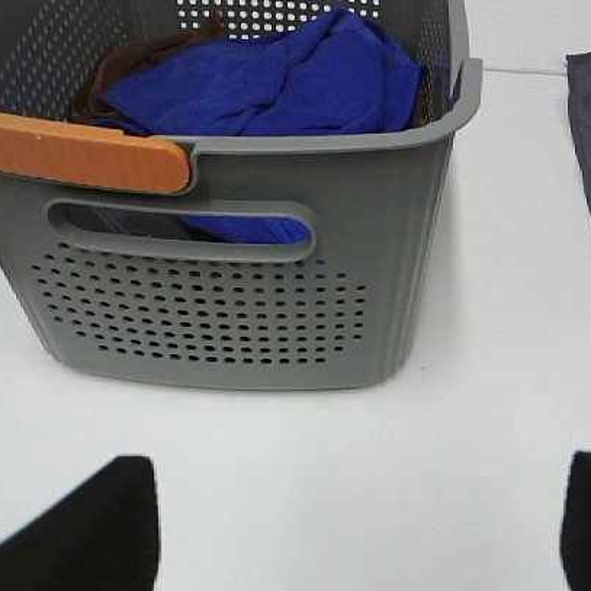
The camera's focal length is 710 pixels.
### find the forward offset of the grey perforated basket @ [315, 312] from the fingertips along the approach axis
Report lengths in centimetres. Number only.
25.1

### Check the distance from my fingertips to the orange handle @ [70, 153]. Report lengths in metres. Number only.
0.227

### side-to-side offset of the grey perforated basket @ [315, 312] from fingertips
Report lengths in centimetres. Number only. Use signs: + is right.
-2.0

